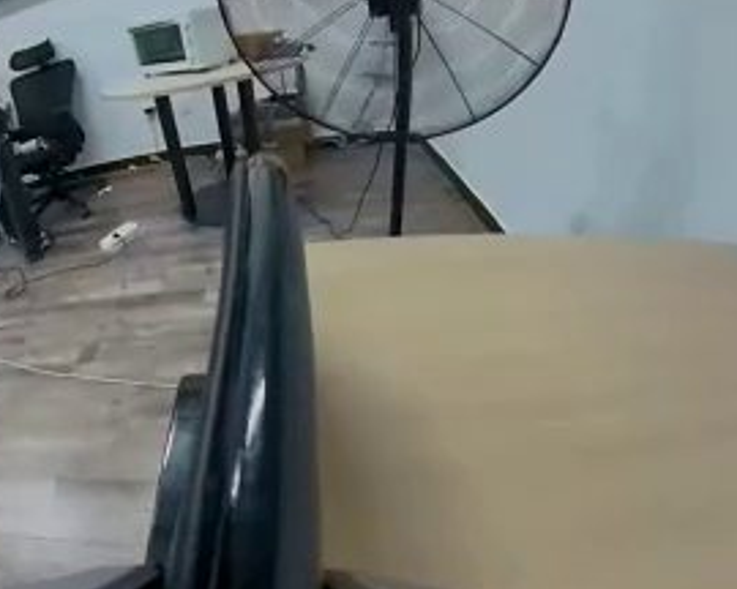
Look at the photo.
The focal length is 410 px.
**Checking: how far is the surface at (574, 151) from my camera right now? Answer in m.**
Approx. 1.455 m

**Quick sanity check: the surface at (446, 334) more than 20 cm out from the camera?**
Yes

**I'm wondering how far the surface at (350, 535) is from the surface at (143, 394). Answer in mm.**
Approx. 1236 mm

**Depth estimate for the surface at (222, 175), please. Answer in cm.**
Approx. 262.6 cm

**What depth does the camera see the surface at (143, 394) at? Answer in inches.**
Approx. 47.9 in

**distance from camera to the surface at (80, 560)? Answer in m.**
Approx. 0.753 m

